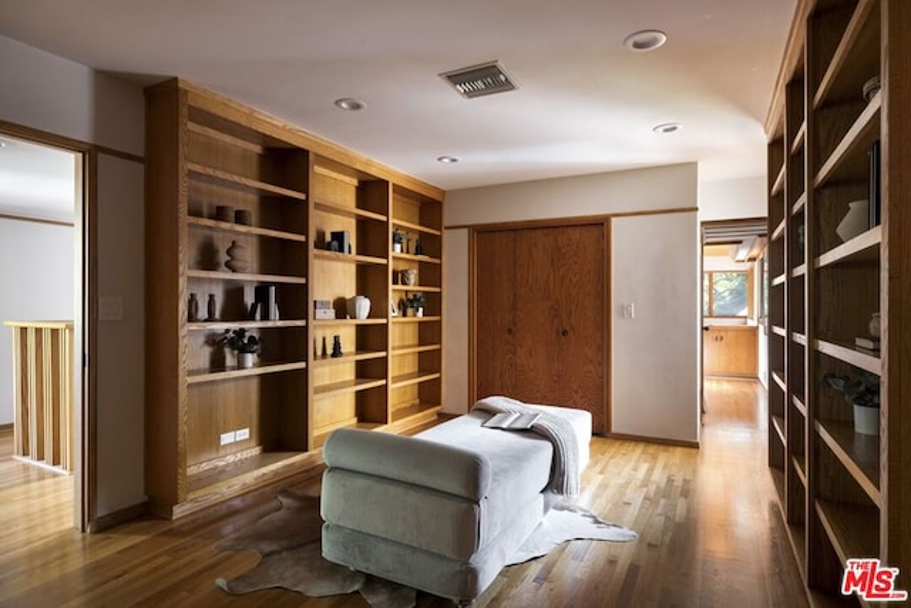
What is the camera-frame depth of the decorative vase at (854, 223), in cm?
175.6
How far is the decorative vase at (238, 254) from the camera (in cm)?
333.0
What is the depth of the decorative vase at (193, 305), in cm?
317.4
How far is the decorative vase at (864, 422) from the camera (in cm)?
182.5
